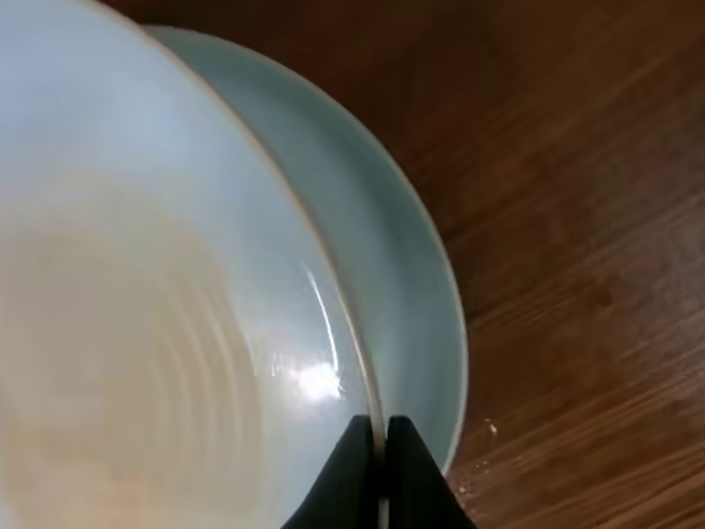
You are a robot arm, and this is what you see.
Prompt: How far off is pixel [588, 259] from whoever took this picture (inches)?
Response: 5.7 in.

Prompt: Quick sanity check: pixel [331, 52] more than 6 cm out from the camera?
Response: Yes.

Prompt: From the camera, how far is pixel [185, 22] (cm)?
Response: 14.9 cm.

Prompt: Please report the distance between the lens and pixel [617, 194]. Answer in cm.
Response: 14.1 cm.

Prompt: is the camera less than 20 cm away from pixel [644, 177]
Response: Yes.

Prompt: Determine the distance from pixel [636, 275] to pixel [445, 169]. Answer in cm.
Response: 6.9 cm.

